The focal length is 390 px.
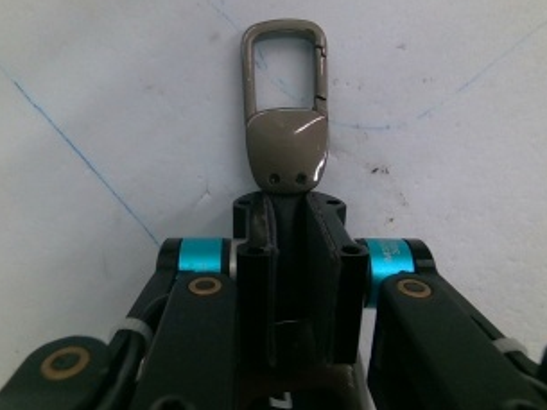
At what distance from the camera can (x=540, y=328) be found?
0.116 metres

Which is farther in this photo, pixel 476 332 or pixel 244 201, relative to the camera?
pixel 244 201

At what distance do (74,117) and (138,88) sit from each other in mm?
18

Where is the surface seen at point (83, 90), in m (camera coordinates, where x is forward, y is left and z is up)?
(0.097, 0.049, 0.030)

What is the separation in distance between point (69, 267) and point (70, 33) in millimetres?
61

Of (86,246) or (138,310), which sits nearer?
(138,310)

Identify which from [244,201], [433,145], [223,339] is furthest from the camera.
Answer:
[433,145]

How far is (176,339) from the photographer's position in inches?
2.24

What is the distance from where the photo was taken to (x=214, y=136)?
0.332 ft

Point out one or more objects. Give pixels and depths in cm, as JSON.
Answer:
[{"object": "bronze metal clasp", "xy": [286, 117], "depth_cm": 8.3}, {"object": "white mat", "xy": [0, 170], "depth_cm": 9.7}]

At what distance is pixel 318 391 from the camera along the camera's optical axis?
81 millimetres

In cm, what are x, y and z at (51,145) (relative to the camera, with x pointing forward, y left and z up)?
(9.7, 5.8, 1.6)

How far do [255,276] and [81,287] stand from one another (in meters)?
0.057

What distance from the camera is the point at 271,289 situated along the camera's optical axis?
0.075m

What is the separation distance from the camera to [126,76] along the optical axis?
97 mm

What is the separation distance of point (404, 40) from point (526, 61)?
0.109 ft

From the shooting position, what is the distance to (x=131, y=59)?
0.097 m

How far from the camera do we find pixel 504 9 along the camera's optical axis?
10.5cm
